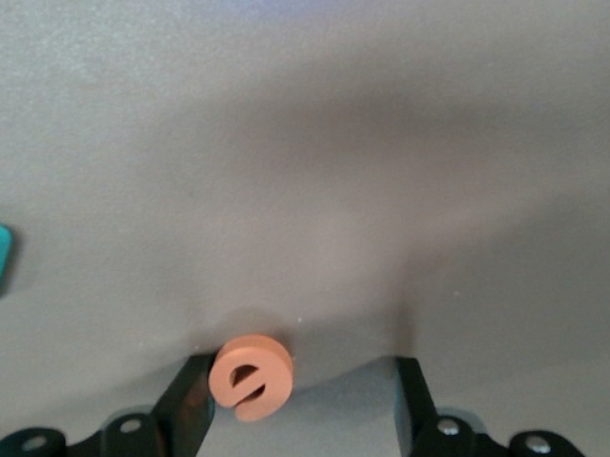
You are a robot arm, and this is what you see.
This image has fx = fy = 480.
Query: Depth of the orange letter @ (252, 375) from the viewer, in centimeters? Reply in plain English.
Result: From the lens, the orange letter @ (252, 375) is about 14.7 centimeters away.
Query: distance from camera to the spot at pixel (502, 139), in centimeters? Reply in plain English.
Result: From where the picture was taken, the spot at pixel (502, 139) is about 13.3 centimeters away.
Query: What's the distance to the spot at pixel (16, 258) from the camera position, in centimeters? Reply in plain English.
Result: Along the camera's viewing axis, the spot at pixel (16, 258) is 14.5 centimeters out.
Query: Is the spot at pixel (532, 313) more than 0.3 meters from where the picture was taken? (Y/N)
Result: N
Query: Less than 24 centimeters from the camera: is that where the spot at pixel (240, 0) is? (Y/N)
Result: Y
